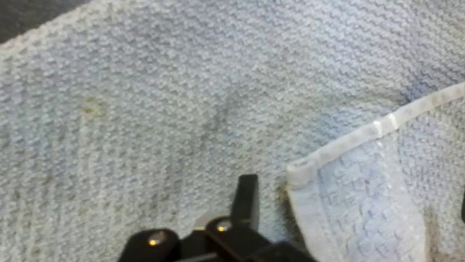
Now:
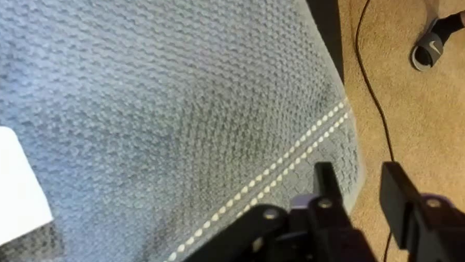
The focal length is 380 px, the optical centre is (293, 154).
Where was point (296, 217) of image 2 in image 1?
on the gripper
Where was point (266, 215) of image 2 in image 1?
on the gripper
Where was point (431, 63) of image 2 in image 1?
out of view
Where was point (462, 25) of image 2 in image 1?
out of view
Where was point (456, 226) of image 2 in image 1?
on the gripper
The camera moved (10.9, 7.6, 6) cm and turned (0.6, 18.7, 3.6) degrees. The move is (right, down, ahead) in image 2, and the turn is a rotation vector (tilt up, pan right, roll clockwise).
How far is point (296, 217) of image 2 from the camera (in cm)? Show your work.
Match in image 1: it moves with the camera, so can't triangulate
Depth by eye ~ 12.8 cm
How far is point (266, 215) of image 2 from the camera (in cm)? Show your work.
Match in image 1: it moves with the camera, so can't triangulate
Depth by eye ~ 12.0 cm
